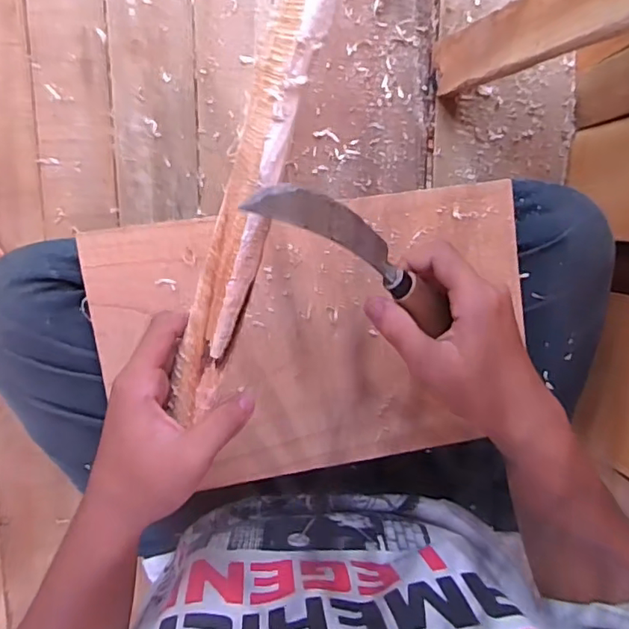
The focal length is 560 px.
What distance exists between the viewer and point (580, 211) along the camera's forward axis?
46.5 centimetres

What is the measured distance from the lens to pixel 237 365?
42.7 cm

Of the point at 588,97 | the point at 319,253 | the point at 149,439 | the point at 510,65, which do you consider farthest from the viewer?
the point at 588,97

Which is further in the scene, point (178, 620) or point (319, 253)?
point (319, 253)

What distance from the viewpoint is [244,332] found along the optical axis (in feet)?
1.395

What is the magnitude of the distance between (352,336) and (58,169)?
410 mm

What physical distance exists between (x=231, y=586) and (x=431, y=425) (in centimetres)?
19.2

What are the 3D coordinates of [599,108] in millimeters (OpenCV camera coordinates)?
(300, -217, 590)

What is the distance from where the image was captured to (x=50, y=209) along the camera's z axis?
0.634 meters

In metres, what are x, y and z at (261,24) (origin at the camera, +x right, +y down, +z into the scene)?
(-0.059, -0.320, 0.617)

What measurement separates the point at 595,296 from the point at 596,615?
0.801 feet

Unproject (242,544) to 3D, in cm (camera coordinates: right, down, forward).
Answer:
(-5.5, 17.7, 43.0)

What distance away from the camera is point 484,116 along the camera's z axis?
2.092ft

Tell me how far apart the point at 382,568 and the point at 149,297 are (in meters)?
0.261

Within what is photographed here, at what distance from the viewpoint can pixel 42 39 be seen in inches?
23.84

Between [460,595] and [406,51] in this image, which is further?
[406,51]

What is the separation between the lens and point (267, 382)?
43.0 centimetres

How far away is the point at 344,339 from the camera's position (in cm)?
43.8

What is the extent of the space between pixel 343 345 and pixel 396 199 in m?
0.119

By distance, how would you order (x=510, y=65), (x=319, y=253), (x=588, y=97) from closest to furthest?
(x=319, y=253) < (x=510, y=65) < (x=588, y=97)

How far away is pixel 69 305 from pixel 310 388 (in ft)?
0.640

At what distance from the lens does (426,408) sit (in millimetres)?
450

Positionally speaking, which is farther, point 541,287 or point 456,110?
point 456,110
